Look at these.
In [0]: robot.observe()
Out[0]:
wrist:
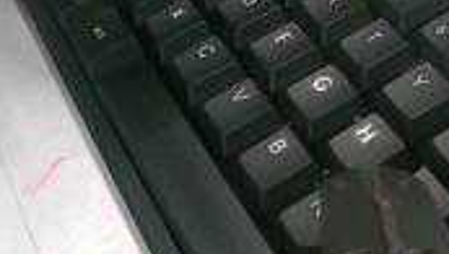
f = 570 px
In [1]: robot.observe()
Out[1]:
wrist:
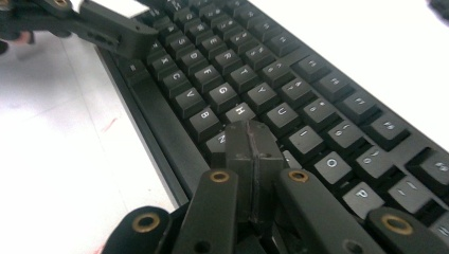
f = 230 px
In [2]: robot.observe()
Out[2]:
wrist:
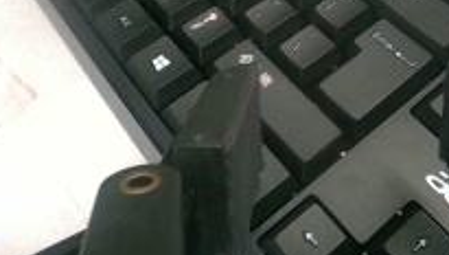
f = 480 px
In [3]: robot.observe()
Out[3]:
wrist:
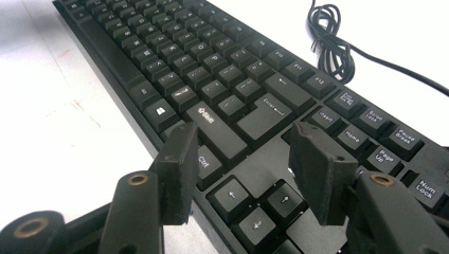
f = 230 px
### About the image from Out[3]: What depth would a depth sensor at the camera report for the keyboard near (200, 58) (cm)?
Measured from the camera, the keyboard near (200, 58) is 18.2 centimetres away.

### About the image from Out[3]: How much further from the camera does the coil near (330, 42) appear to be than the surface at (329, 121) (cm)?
The coil near (330, 42) is more remote from the camera than the surface at (329, 121) by 6.1 centimetres.

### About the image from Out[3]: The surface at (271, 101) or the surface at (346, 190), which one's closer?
Between the surface at (346, 190) and the surface at (271, 101), the lens is nearest to the surface at (346, 190).

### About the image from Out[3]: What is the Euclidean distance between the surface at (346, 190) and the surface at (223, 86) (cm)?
Taking depth into account, the surface at (346, 190) and the surface at (223, 86) are 11.0 centimetres apart.

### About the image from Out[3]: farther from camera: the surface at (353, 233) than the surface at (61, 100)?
nope

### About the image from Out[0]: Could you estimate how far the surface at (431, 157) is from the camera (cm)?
The z-distance from the camera to the surface at (431, 157) is 12.3 centimetres.

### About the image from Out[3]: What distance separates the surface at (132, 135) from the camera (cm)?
In camera coordinates, the surface at (132, 135) has a depth of 16.5 centimetres.

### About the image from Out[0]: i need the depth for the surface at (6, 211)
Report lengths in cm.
The camera's distance to the surface at (6, 211) comes out to 16.6 centimetres.

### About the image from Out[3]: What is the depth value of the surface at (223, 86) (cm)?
The surface at (223, 86) sits 16.1 centimetres from the camera.

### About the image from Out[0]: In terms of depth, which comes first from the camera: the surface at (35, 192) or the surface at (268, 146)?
Measured from the camera, the closer of the surface at (35, 192) and the surface at (268, 146) is the surface at (268, 146).

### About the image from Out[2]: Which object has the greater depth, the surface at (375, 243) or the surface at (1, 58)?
Comparing the surface at (1, 58) and the surface at (375, 243), the more distant object is the surface at (1, 58).

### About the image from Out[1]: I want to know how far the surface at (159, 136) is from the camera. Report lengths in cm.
From the lens, the surface at (159, 136) is about 13.4 centimetres away.

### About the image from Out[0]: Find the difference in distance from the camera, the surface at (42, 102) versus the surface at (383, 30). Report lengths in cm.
The additional distance from the camera to the surface at (42, 102), beyond the surface at (383, 30), is 4.3 centimetres.

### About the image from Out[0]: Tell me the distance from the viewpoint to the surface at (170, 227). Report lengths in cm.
Along the camera's viewing axis, the surface at (170, 227) is 13.4 centimetres out.

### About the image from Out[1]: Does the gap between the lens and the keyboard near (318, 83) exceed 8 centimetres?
yep

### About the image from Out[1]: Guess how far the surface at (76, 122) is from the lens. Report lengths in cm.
In camera coordinates, the surface at (76, 122) has a depth of 16.4 centimetres.

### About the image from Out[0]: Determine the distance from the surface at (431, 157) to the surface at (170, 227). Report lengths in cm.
Going straight from the surface at (431, 157) to the surface at (170, 227) covers 6.3 centimetres.

